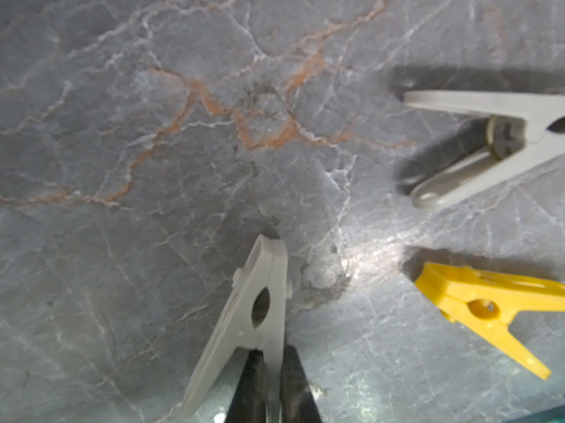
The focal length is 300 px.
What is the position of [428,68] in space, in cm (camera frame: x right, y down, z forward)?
(3.8, -3.5, 7.8)

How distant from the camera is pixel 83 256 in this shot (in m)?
0.08

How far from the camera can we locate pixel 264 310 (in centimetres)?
8.1

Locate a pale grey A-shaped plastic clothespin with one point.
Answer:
(245,317)

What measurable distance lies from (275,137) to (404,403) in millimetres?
98

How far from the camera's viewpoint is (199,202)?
0.08 meters

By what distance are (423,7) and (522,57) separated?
3.2 centimetres

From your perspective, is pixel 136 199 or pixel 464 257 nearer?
pixel 136 199

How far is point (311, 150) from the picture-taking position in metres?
0.08

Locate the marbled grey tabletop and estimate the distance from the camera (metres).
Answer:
(44, 133), 0.068 metres

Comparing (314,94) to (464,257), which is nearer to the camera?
(314,94)

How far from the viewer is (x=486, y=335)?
9.4cm

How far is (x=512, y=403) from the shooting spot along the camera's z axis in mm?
120

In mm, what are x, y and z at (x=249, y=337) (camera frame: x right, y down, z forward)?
(-9, 32, 82)

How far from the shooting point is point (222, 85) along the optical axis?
71mm

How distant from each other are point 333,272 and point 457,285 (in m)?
0.03

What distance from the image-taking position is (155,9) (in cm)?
6.4

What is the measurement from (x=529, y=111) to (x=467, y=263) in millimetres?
45
